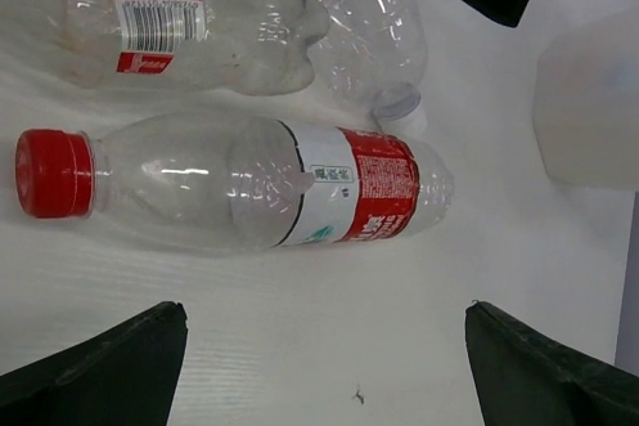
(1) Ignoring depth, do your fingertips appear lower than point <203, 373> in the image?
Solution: No.
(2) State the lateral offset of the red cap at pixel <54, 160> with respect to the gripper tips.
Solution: 0.093 m left or so.
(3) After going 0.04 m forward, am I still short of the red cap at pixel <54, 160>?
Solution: Yes.
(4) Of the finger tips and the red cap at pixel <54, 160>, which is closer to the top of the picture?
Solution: The red cap at pixel <54, 160> is closer to the top edge than the finger tips.
